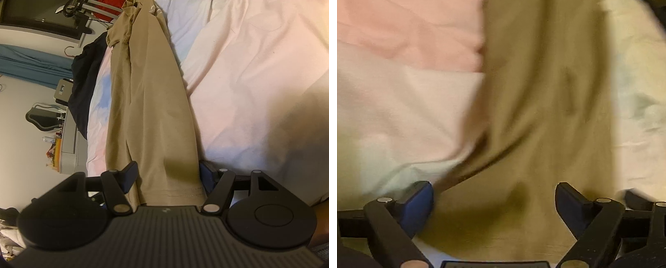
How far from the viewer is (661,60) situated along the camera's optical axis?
0.68 metres

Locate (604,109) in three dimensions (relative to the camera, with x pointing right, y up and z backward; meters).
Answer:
(0.122, 0.028, -0.308)

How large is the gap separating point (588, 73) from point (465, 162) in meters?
0.21

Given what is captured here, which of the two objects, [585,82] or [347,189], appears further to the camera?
[585,82]

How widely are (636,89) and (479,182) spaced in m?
0.44

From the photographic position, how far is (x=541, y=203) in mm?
198

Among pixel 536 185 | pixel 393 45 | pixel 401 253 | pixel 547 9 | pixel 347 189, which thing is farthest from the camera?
pixel 547 9

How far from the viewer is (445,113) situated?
0.18 metres

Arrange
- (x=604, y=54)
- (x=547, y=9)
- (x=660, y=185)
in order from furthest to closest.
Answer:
(x=660, y=185), (x=604, y=54), (x=547, y=9)

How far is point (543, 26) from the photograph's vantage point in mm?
272

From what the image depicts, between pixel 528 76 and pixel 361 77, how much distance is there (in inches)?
5.64

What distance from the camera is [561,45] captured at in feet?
0.93

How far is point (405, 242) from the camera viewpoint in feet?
0.24

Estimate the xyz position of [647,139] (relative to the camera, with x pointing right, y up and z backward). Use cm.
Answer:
(24.3, -1.0, -40.8)

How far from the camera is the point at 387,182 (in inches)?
5.39

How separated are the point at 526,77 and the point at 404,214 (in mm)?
166

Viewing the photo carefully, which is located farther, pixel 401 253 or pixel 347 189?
pixel 347 189

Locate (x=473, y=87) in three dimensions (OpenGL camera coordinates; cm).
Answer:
(-2.1, 3.4, -19.9)

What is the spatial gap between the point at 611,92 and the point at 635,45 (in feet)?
1.08

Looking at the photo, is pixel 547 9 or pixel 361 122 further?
pixel 547 9

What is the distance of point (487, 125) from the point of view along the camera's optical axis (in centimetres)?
19.6

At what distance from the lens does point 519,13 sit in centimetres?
25.4

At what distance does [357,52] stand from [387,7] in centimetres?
4.6
